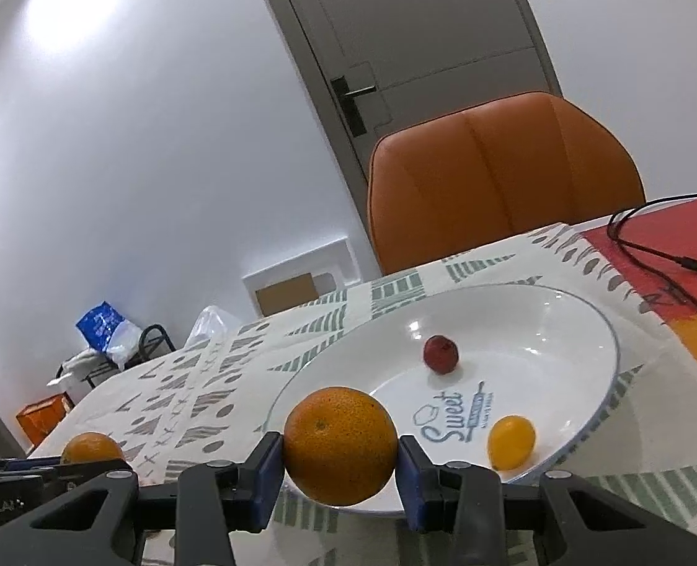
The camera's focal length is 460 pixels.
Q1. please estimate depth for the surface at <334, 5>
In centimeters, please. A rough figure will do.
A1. Around 149 cm.

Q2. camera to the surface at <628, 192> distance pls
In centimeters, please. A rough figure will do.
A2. Around 66 cm.

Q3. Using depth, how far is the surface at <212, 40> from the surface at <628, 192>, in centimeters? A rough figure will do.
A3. Around 155 cm.

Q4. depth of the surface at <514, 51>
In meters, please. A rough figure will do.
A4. Around 1.48 m.

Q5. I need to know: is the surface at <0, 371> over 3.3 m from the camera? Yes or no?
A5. No.

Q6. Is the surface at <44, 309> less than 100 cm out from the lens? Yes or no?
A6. No.

